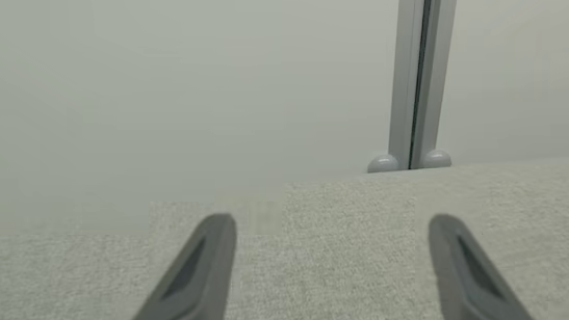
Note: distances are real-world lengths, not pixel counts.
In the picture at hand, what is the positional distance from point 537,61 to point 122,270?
1.831 ft

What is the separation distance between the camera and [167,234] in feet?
0.855

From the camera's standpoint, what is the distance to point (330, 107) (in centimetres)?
60.0

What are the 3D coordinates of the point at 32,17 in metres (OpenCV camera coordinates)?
(-0.240, -0.136, 0.528)

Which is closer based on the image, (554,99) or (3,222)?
(3,222)

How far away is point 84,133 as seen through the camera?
0.583 meters

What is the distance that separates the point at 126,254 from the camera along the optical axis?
0.805 ft

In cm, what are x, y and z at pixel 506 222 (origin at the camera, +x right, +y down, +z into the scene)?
(11.1, 3.2, 24.5)

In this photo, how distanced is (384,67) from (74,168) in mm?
367

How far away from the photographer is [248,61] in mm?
567

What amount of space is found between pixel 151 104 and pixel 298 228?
1.197 feet

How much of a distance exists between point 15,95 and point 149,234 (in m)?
0.375

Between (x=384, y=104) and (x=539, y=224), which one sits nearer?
(x=539, y=224)

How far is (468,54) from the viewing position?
59.2 cm

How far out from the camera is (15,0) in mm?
520

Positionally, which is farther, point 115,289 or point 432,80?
point 432,80

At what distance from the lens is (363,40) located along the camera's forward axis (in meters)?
0.569

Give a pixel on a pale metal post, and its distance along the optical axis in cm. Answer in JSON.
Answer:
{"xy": [427, 2], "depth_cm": 57.6}
